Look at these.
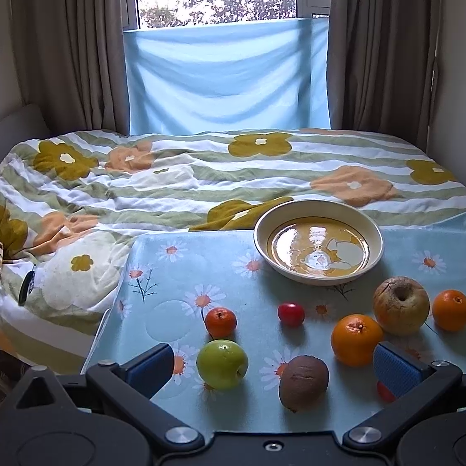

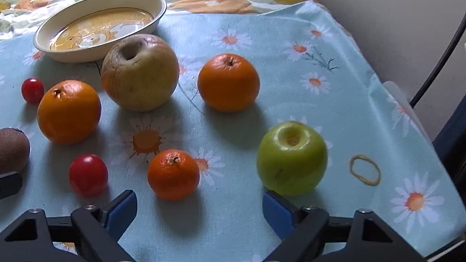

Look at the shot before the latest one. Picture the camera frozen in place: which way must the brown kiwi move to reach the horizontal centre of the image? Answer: left
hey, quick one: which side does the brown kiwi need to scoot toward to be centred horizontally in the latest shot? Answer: right
